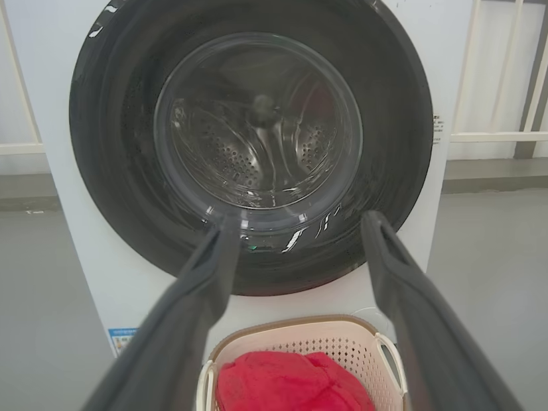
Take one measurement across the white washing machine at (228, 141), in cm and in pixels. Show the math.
Actual size ≈ 57.5 cm
Endpoints: (43, 141), (447, 141)
Size in the image = 447 - 43 = 404 px
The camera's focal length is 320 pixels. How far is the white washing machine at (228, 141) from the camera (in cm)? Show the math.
Distance from the camera = focal length × actual size / size in the image = 320 × 57.5 / 404 = 45.5 cm
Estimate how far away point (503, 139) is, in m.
1.474
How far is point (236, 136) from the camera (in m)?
0.502
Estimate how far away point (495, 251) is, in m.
1.048
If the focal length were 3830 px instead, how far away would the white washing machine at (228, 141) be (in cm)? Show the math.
Distance from the camera = focal length × actual size / size in the image = 3830 × 57.5 / 404 = 545.1 cm
